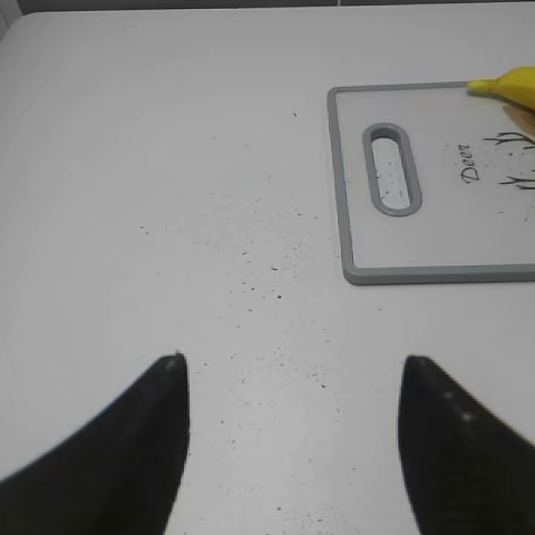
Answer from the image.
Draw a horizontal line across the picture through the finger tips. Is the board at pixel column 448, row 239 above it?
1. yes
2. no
1

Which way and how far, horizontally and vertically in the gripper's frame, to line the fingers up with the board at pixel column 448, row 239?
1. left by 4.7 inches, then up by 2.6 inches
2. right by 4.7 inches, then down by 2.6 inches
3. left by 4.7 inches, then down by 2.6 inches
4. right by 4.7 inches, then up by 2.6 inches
2

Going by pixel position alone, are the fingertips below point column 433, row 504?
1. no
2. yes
1

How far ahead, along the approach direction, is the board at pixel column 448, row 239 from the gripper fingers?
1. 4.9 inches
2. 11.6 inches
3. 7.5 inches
2

